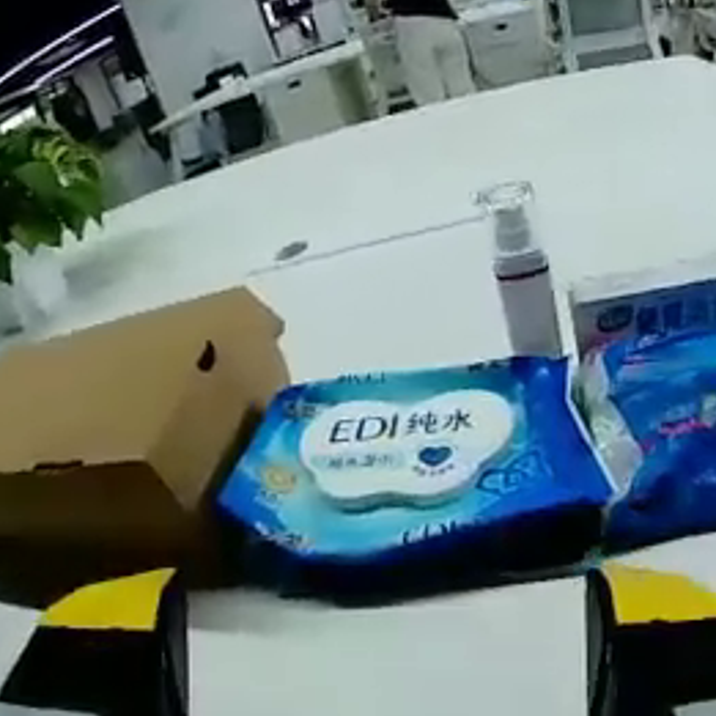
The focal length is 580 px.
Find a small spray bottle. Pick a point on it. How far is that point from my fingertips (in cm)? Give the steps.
Where the fingertips would meet: pixel (432, 560), depth: about 12.8 cm
Small spray bottle: pixel (519, 259), depth: about 27.9 cm
Ahead = object depth - fingertip depth = 27.9 - 12.8 = 15.1 cm
Right of the fingertips: about 5.5 cm
Down from the fingertips: about -8.8 cm
Straight-line distance = sqrt(ahead^2 + right^2 + down^2) = sqrt(15.1^2 + 5.5^2 + (-8.8)^2) = 18.3 cm
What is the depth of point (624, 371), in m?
0.237
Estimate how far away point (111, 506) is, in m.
0.258
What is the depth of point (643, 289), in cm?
27.2
